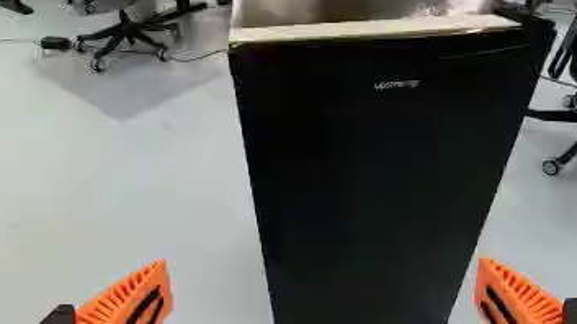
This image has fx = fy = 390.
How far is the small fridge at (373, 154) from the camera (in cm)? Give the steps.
Actual span ≈ 45.4 cm
Edge pixels: (247, 163), (513, 146)
Span in pixels = √((513 − 247)² + (163 − 146)²) = 267 px
Distance = focal length × actual span ÷ span in pixels = 390 × 45.4 ÷ 267 = 66.3 cm
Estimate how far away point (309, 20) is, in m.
0.579
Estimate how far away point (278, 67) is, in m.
0.524
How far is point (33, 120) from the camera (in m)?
1.897
